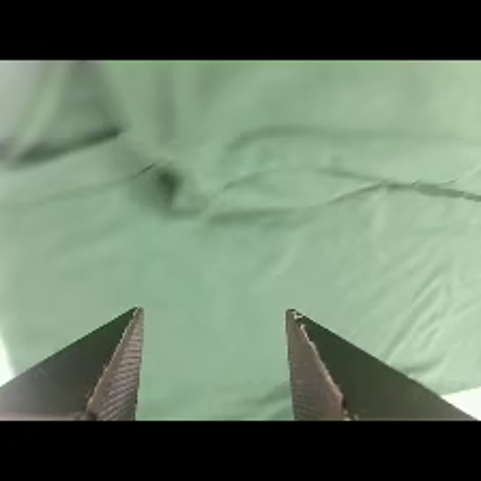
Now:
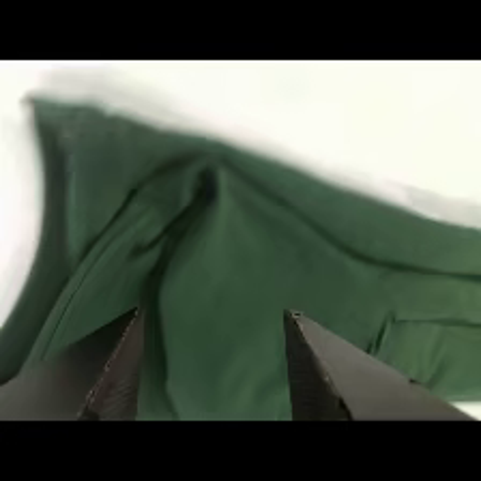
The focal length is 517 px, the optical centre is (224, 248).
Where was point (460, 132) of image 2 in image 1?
out of view
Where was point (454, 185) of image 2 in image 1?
out of view
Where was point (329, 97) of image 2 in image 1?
out of view
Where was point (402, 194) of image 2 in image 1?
out of view
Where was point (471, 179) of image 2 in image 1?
out of view
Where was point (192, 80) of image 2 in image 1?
out of view
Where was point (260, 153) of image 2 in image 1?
out of view
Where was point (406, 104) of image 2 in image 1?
out of view
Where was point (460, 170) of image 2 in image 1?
out of view
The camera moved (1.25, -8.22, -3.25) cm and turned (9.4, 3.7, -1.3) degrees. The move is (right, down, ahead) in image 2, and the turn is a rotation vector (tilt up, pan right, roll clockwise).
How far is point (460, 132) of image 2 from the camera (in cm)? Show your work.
Match in image 1: out of view, so can't triangulate
Estimated depth: about 36.9 cm
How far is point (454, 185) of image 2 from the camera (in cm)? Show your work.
Match in image 1: out of view, so can't triangulate
Estimated depth: about 38.6 cm
